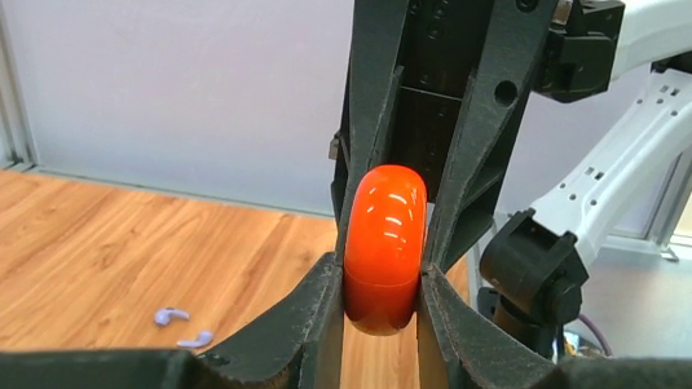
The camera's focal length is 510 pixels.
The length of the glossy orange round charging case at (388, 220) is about forty-five millimetres.
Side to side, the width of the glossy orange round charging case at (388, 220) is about twenty millimetres.
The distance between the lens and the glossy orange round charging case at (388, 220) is one hundred twenty-seven millimetres.
